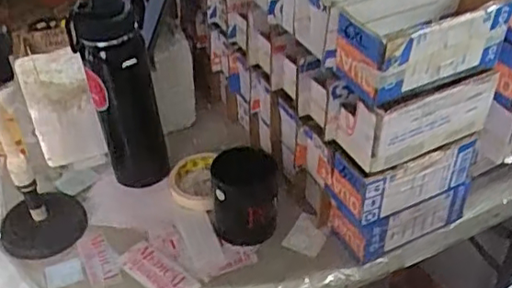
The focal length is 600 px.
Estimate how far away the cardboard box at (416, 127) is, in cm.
60.6
